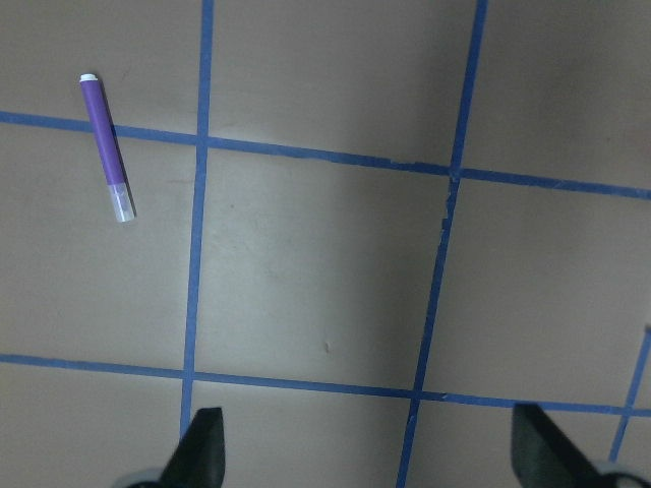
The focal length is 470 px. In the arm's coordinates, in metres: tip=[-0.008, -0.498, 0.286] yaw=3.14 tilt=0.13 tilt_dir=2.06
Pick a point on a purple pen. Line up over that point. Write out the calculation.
Purple pen: pixel (96, 106)
Where the gripper would land: (323, 233)
Offset right in the picture: about -0.199 m
Offset up in the picture: about 0.124 m
Picture right, in the arm's axes = (cos(yaw), sin(yaw)) = (cos(3.14), sin(3.14)) = (-1.000, 0.002)
Picture up, in the arm's axes = (-sin(yaw), cos(yaw)) = (-0.002, -1.000)
Move = offset right * picture right + offset up * picture up = -0.199 * (-1.000, 0.002) + 0.124 * (-0.002, -1.000) = (0.199, -0.124) m
Goal = tip + move = (-0.008, -0.498) + (0.199, -0.124) = (0.191, -0.622) m
Length of the move = sqrt(0.199^2 + (-0.124)^2) = 0.234 m
Lined up before the move (within 0.02 m)? 0.234 >= 0.02, so no
